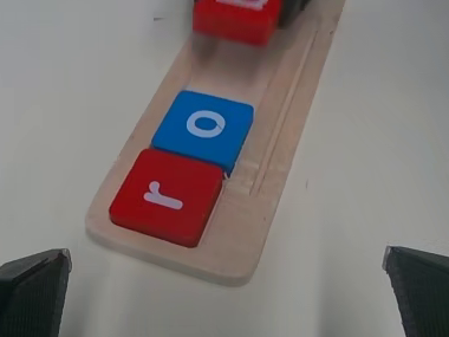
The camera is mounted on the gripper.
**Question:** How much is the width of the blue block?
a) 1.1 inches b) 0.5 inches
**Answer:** a)

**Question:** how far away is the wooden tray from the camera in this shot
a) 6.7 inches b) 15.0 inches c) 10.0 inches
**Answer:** a)

